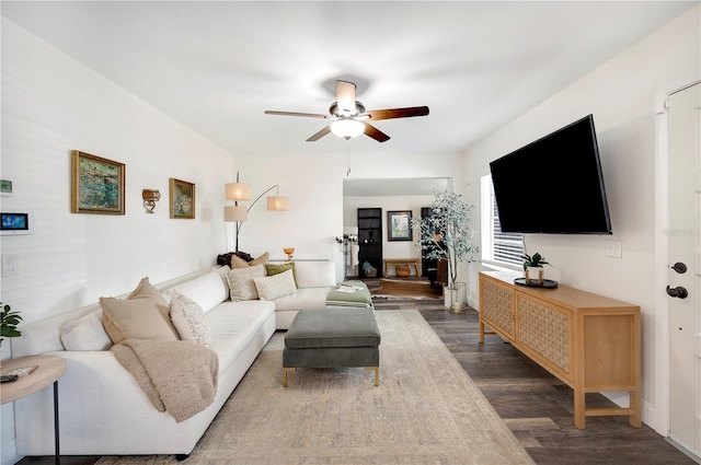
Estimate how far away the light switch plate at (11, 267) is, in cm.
175.2
